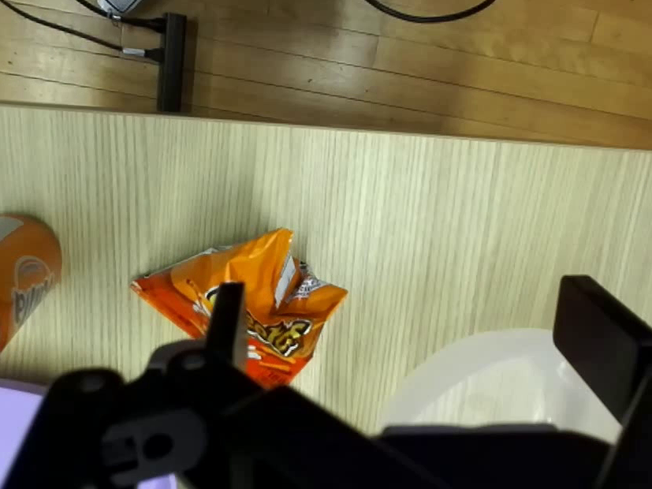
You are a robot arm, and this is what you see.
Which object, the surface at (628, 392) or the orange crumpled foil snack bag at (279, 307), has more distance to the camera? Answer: the orange crumpled foil snack bag at (279, 307)
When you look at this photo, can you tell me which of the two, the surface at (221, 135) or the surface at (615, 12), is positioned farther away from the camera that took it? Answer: the surface at (615, 12)
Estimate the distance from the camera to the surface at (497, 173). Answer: around 38.1 cm
